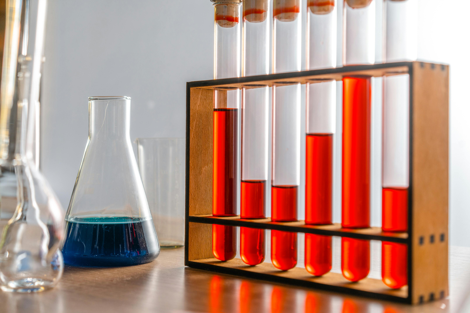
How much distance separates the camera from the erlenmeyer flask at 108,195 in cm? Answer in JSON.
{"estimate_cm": 43.9}

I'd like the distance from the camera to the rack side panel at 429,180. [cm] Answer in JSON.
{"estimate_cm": 35.8}

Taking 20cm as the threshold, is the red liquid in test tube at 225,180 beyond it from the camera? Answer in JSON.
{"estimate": true}

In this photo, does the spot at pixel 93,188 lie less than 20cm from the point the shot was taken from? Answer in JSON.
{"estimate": false}

